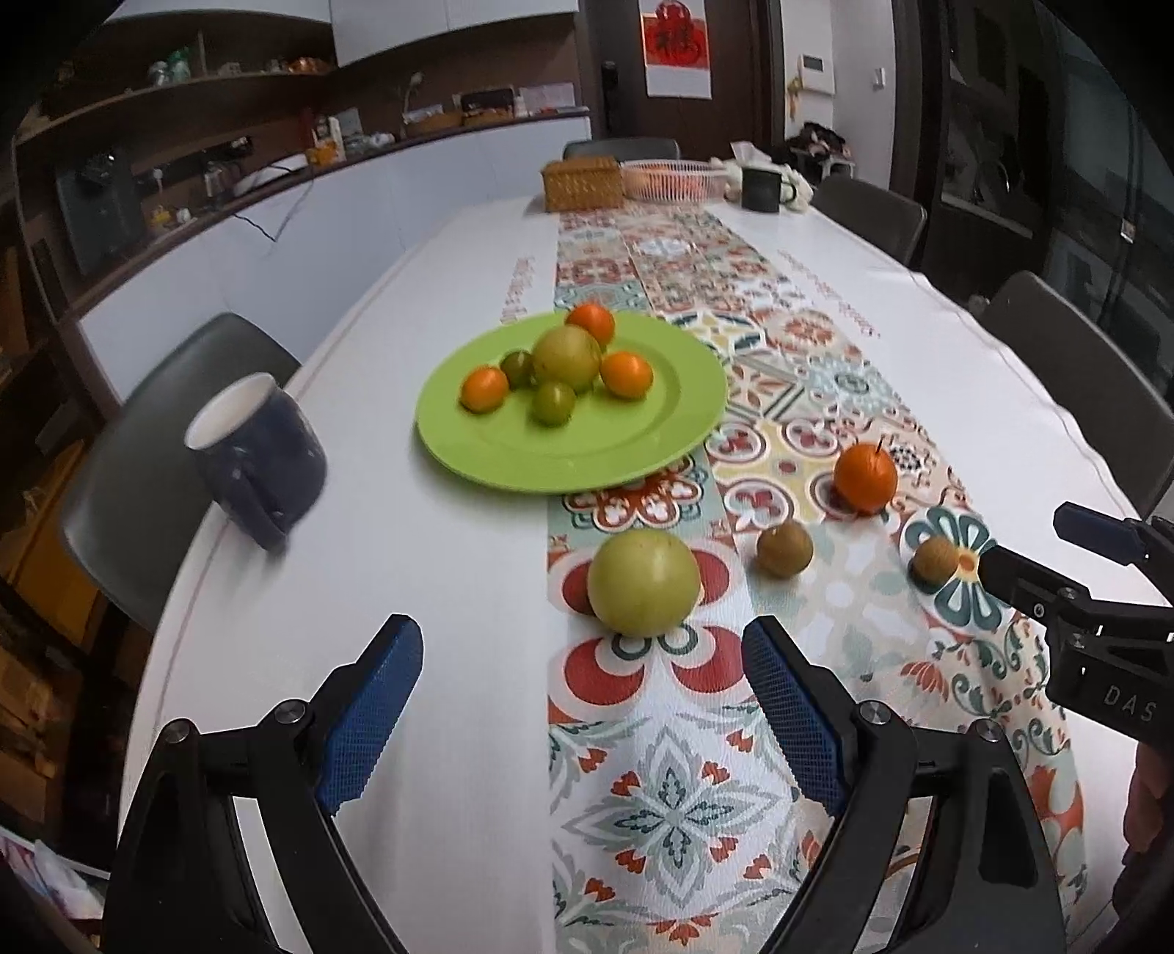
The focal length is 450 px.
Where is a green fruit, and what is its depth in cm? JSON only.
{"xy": [642, 577], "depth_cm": 17.5}
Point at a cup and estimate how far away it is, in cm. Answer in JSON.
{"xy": [258, 455], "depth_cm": 22.4}
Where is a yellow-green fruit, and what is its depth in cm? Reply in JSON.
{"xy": [784, 548], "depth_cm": 19.8}
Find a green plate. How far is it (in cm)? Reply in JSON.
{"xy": [613, 442], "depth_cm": 28.1}
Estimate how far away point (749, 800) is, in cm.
14.3
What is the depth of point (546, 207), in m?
0.775
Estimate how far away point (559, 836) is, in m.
0.142
